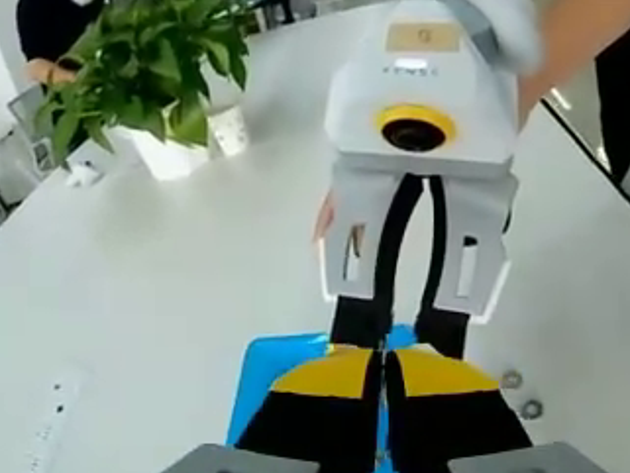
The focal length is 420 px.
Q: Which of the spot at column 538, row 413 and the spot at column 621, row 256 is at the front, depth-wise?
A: the spot at column 538, row 413
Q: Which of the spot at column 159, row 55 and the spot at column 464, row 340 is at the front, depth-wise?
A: the spot at column 464, row 340
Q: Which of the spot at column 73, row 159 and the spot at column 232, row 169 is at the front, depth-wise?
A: the spot at column 232, row 169
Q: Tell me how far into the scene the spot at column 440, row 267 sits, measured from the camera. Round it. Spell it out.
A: seventeen centimetres
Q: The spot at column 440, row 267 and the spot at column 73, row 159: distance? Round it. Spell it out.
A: one hundred twelve centimetres
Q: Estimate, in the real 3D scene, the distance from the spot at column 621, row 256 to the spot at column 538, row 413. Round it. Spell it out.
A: seventeen centimetres
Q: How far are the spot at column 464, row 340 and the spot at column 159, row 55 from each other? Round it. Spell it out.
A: fifty-one centimetres
